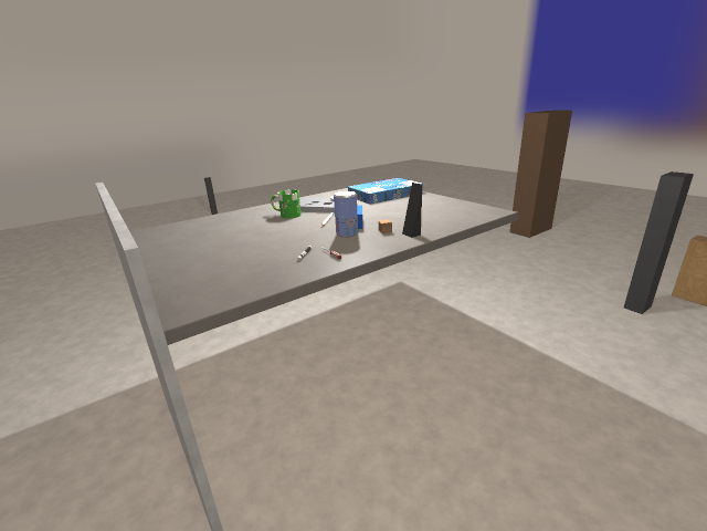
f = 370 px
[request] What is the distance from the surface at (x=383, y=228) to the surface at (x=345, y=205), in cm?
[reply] 13.8
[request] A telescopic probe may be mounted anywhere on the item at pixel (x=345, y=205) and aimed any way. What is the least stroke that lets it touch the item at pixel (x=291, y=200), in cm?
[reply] 23.2
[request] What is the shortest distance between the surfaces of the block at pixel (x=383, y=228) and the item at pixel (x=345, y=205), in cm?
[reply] 6.3
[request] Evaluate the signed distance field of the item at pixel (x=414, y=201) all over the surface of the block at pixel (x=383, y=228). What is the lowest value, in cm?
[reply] 3.2
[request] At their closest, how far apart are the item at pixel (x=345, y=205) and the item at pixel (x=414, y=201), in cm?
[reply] 12.9
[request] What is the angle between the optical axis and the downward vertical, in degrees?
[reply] 66
